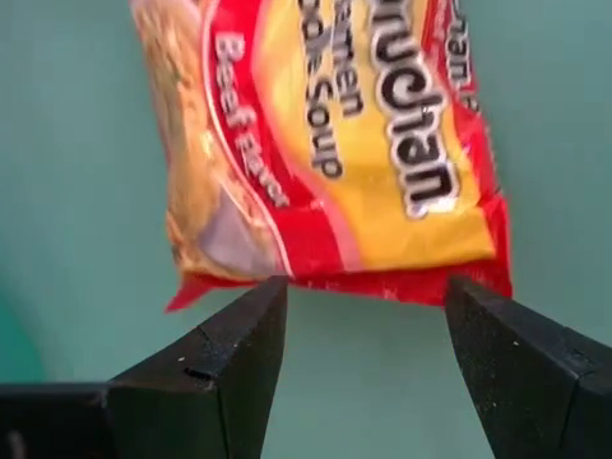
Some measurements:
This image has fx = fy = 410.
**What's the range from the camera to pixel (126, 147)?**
About 19.7cm

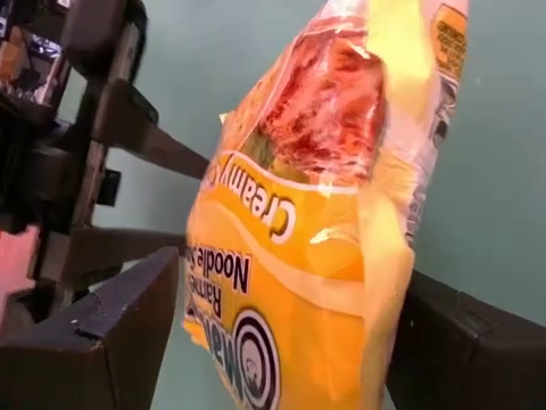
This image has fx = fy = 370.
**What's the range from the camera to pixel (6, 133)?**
About 13.6cm

